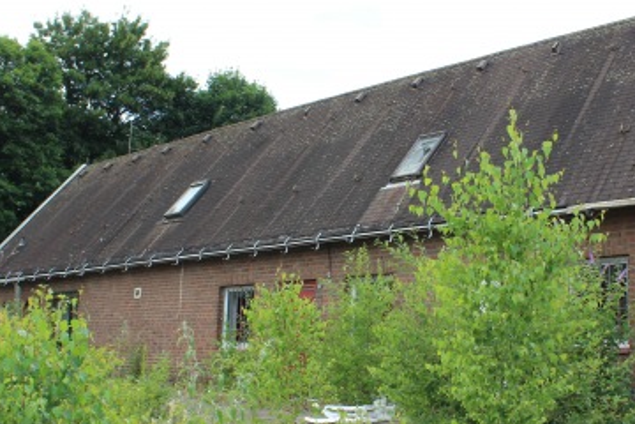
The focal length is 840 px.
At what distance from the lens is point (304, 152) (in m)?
18.4

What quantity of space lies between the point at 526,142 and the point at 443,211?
826cm

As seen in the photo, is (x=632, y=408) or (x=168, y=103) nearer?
(x=632, y=408)

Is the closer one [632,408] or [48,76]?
[632,408]

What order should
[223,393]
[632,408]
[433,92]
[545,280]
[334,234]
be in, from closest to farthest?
[545,280], [223,393], [632,408], [334,234], [433,92]

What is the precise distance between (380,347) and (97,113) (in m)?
31.5

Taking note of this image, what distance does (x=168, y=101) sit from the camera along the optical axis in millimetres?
39454

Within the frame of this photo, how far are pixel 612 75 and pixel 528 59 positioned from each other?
2.56m

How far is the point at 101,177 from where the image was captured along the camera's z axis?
2588cm

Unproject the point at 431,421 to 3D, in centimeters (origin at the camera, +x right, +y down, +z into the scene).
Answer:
(102, 187, 746)

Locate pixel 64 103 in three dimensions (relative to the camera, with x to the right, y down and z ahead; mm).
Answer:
(-10208, -4398, 35555)

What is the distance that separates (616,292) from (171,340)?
1036 cm

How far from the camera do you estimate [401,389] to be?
7.43 meters

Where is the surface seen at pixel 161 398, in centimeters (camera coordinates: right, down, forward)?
(-179, 215, 995)

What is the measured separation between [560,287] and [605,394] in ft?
14.1

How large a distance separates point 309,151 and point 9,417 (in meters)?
14.7

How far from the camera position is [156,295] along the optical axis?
59.0ft

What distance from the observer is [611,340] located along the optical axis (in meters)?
9.55

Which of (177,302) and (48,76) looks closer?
(177,302)

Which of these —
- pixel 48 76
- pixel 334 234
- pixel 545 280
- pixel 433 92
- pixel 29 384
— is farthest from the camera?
pixel 48 76

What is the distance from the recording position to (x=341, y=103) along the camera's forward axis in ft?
64.4

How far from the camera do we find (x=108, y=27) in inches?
1583

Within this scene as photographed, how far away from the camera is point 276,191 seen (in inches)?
681
